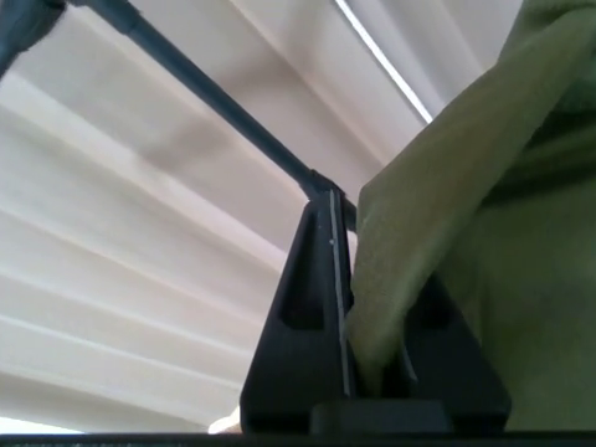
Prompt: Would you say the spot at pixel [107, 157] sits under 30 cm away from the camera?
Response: no

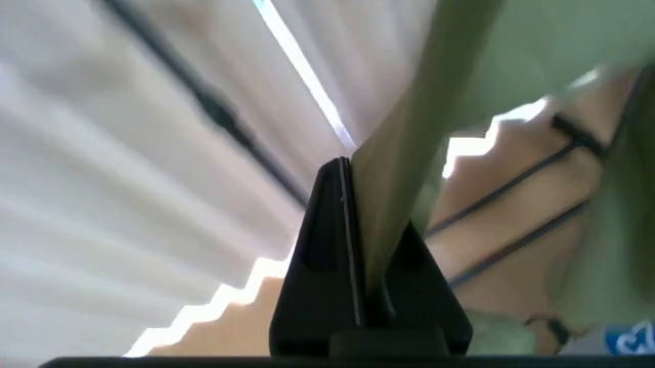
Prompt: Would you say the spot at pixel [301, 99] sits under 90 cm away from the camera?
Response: yes

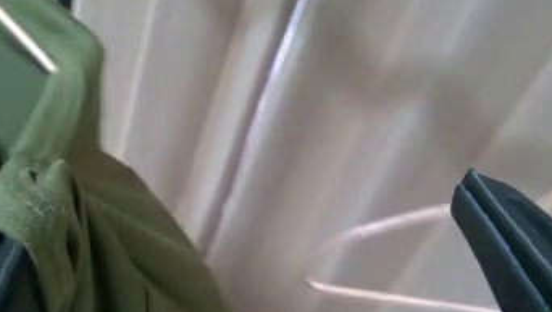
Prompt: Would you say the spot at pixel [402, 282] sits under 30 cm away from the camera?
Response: no

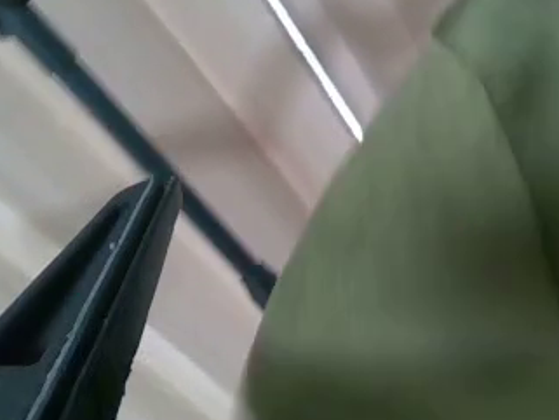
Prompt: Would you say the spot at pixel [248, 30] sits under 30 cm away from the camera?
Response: no

